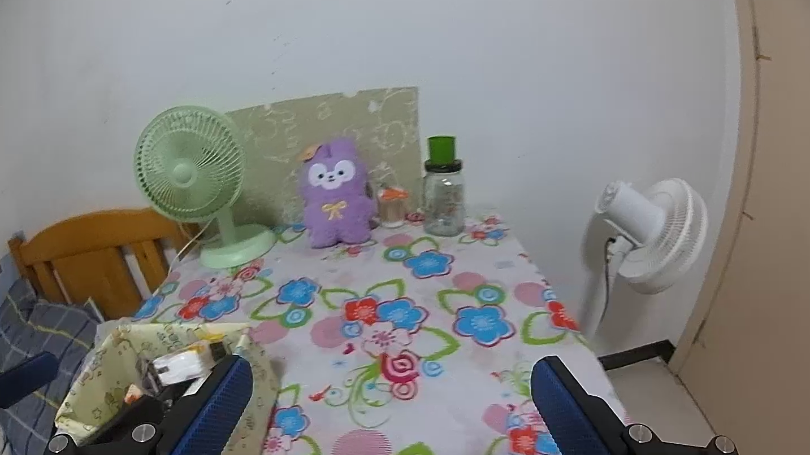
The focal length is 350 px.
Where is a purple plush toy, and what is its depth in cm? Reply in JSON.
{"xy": [335, 175], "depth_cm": 65.5}
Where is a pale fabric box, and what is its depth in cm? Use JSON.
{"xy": [115, 364], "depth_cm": 29.9}
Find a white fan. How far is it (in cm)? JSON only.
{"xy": [662, 224], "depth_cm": 59.6}
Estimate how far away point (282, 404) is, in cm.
34.7
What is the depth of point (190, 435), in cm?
6.8
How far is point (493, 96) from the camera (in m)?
0.668
